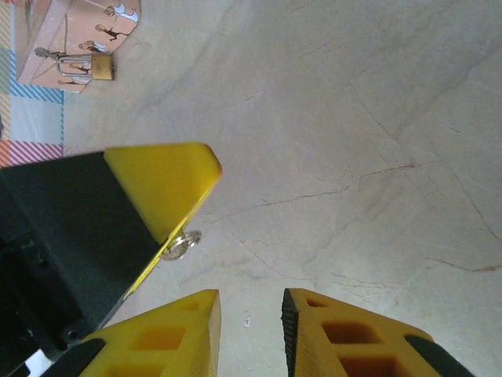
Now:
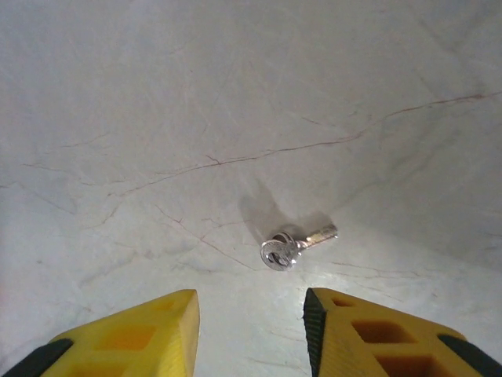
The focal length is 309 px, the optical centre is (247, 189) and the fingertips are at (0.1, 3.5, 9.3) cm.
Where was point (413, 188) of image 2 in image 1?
[379, 224]
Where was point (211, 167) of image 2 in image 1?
[263, 206]
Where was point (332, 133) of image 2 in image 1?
[331, 186]
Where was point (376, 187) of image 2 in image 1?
[357, 222]
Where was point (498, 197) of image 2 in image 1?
[429, 231]
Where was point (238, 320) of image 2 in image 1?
[274, 316]
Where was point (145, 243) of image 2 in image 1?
[221, 256]
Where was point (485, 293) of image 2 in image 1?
[428, 302]
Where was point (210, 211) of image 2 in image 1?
[261, 235]
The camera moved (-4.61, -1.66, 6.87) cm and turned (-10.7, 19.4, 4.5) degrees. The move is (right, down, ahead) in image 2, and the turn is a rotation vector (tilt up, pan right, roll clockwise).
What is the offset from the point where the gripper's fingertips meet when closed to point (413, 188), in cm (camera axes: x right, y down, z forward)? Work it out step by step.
In image 1: (379, 224)
Lens distortion: small
Without the rotation = (379, 224) rotated by (10.7, -19.4, -4.5) degrees = (267, 159)
Disparity in x = 267 - 413 = -146 px
Pixels from centre = 267 - 247 = 20 px
Depth = (focal length · move right - pixels from centre · move ahead) / disparity = (309 · (-4.61) - 20 · 6.87) / (-146) = (-1424.49 - 137.4) / (-146) = -1561.89 / (-146) = 10.7 cm
Right of the camera = (x - centre x) · depth / focal length = (413 - 247) · 10.7 / 309 = 5.7 cm
Down from the camera = (y - centre y) · depth / focal length = (188 - 189) · 10.7 / 309 = 0.0 cm
From the fingertips = (right, down, depth) - fingertips = (5.7, 0.0, 10.7) - (0.1, 3.5, 9.3) = (5.6, -3.5, 1.4) cm
Between the fingers? no
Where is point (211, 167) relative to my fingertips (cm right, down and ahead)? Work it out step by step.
In image 1: (263, 206)
Lens distortion: small
Without the rotation = (263, 206) rotated by (10.7, -19.4, -4.5) degrees = (154, 150)
Disparity in x = 154 - 211 = -57 px
Pixels from centre = 154 - 247 = -93 px
Depth = (focal length · move right - pixels from centre · move ahead) / disparity = (309 · (-4.61) - (-93) · 6.87) / (-57) = (-1424.49 - (-638.91)) / (-57) = -785.58 / (-57) = 13.8 cm
Right of the camera = (x - centre x) · depth / focal length = (211 - 247) · 13.8 / 309 = -1.6 cm
Down from the camera = (y - centre y) · depth / focal length = (167 - 189) · 13.8 / 309 = -1.0 cm
From the fingertips = (right, down, depth) - fingertips = (-1.6, -1.0, 13.8) - (0.1, 3.5, 9.3) = (-1.7, -4.5, 4.5) cm
Between the fingers? no
